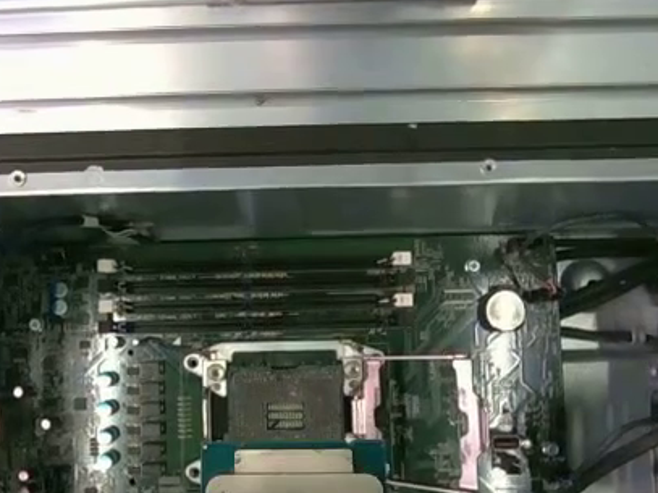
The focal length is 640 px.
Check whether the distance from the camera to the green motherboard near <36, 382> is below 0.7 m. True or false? True
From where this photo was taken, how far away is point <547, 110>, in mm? 381 mm
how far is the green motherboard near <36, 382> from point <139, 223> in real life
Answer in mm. 100 mm
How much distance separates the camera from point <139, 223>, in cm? 30.8 cm
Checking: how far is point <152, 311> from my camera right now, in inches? 12.7 in
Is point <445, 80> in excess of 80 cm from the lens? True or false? False
